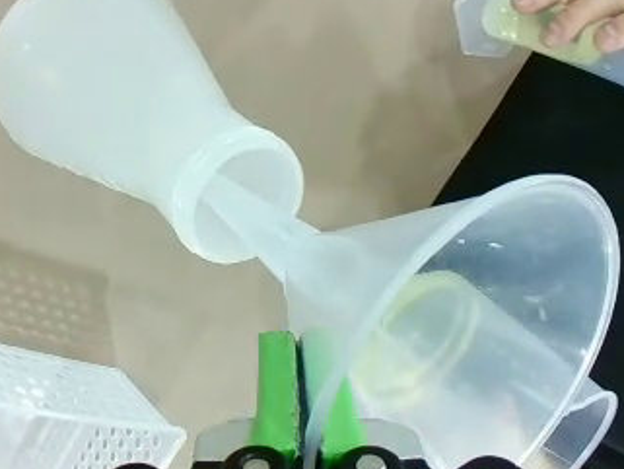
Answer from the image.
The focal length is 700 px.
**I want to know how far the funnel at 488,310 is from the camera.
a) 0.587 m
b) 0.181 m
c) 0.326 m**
b) 0.181 m

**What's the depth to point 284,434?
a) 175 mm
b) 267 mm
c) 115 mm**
c) 115 mm

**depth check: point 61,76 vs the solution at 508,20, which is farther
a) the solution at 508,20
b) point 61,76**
a) the solution at 508,20

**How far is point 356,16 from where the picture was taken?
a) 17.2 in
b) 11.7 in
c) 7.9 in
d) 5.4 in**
a) 17.2 in

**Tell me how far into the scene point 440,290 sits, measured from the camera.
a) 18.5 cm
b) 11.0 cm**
a) 18.5 cm

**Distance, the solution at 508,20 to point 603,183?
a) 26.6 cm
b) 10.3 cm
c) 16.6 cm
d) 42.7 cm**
c) 16.6 cm

